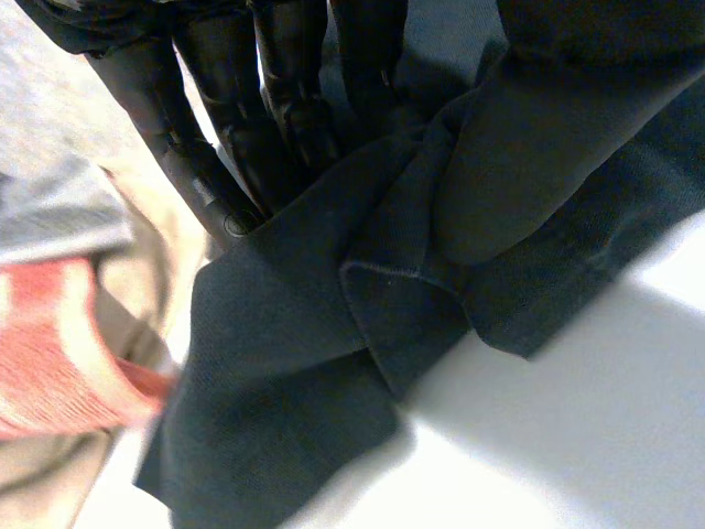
Input: The spot at pixel 149,299 — depth?
[1] 29 cm
[2] 47 cm
Output: 1
Input: the depth at the spot at pixel 56,73?
[1] 101 cm
[2] 54 cm
Output: 2
Input: Between the spot at pixel 172,150 and the spot at pixel 32,476, what's closest to the camera?
[1] the spot at pixel 172,150
[2] the spot at pixel 32,476
Output: 1
Input: Say the depth of the spot at pixel 75,272.
[1] 118 cm
[2] 56 cm
[3] 249 cm
[4] 27 cm
Output: 4
Input: What distance is the spot at pixel 12,267 from the camera at?
[1] 14 cm
[2] 89 cm
[3] 48 cm
[4] 26 cm
Output: 4
Input: quick q: the spot at pixel 140,509 under 50 cm from the cam?
[1] Yes
[2] No
Output: 1
Input: Please determine how far apart the spot at pixel 172,150 and the spot at pixel 75,272 are.
[1] 19 cm
[2] 30 cm
Output: 1
